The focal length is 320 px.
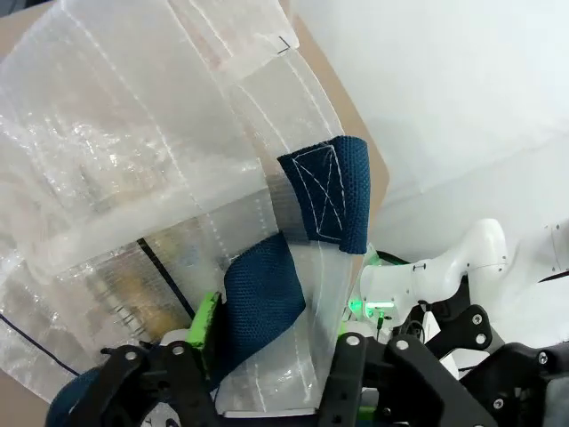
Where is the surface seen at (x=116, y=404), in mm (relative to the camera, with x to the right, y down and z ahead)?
(-51, 51, 75)

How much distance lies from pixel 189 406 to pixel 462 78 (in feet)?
4.288

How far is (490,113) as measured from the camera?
1060mm

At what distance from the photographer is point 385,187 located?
755mm

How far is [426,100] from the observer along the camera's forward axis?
112.0cm

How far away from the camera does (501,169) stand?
1214mm

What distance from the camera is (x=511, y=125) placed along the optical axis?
3.475 feet

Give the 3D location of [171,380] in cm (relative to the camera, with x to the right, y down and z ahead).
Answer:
(-3.6, 4.5, 8.4)

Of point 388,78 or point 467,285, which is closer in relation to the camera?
point 467,285

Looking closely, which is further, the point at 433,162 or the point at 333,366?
the point at 433,162

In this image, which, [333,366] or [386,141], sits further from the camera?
[386,141]

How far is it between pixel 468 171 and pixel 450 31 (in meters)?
0.631

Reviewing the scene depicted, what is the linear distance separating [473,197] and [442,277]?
2.757ft

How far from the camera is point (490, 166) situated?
123.0 centimetres

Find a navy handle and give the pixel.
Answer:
(268, 294)

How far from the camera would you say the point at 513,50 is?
33.04 inches

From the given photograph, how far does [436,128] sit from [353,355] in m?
1.322

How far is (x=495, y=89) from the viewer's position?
982 mm
